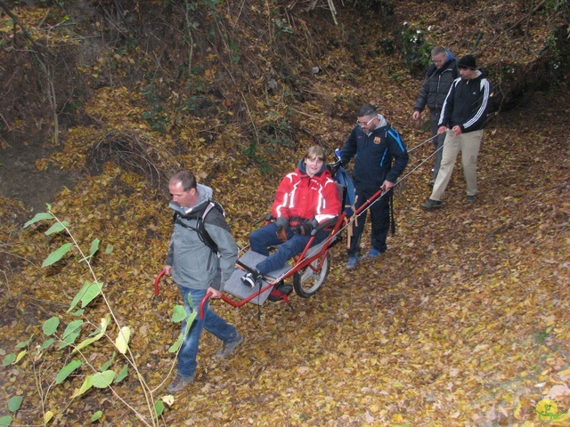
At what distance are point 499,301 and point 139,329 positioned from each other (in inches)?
167

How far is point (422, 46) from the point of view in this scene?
11.3 metres

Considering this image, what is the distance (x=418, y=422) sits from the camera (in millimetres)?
3945

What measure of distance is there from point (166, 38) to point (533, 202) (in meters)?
6.75

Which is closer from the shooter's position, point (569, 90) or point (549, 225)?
point (549, 225)

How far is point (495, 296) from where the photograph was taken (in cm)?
519

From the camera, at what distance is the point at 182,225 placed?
463 centimetres

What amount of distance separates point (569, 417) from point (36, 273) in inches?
232

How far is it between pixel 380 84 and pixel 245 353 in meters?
8.33

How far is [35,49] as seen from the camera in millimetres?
7113

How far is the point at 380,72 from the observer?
12.1m

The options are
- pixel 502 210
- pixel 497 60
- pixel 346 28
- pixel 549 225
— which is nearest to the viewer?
pixel 549 225

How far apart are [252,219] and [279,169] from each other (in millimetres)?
1412

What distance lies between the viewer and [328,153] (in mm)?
9188

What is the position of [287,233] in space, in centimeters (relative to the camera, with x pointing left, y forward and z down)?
(-3, 569, 24)

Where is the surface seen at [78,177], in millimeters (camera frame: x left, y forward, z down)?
(3074, 7020, -538)

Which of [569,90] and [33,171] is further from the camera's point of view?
[569,90]

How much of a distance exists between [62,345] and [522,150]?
352 inches

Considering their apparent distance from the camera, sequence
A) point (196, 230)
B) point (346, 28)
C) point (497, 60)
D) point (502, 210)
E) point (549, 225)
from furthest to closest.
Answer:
1. point (346, 28)
2. point (497, 60)
3. point (502, 210)
4. point (549, 225)
5. point (196, 230)

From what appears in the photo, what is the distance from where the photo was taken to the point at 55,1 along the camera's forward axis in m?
7.80

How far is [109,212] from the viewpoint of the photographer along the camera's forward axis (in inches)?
270

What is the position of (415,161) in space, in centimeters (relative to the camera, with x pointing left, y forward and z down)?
(-262, 944, -104)

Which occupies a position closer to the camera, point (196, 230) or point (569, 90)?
point (196, 230)
